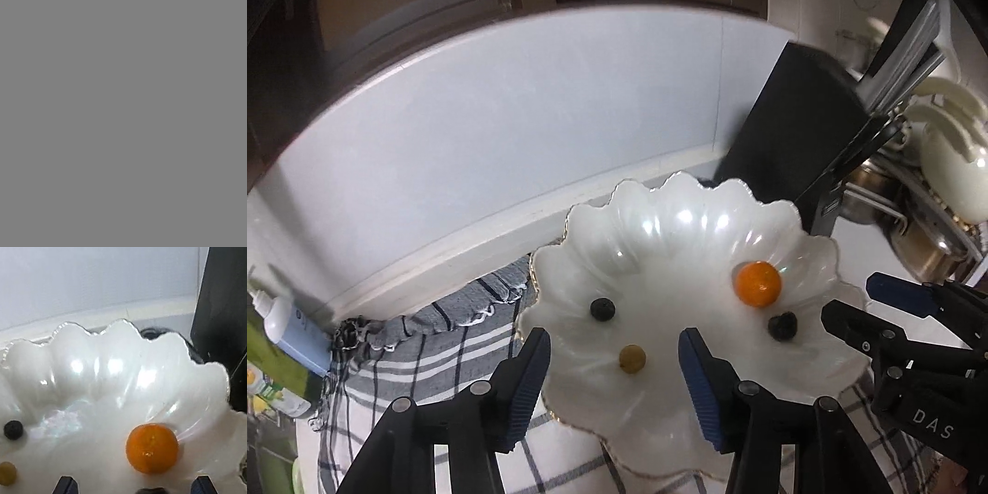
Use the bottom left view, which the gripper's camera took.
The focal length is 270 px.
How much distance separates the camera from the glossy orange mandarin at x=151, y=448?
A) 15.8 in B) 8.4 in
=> B) 8.4 in
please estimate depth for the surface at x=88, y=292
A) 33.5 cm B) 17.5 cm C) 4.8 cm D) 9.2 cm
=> A) 33.5 cm
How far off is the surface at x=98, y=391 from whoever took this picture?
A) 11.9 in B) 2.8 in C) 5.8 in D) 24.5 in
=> A) 11.9 in
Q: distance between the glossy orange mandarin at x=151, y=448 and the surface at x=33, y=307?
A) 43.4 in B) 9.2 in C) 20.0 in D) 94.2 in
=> B) 9.2 in
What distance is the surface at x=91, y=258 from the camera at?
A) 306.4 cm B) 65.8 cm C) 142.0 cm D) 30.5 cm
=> D) 30.5 cm
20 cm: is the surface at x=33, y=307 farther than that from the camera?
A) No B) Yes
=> B) Yes
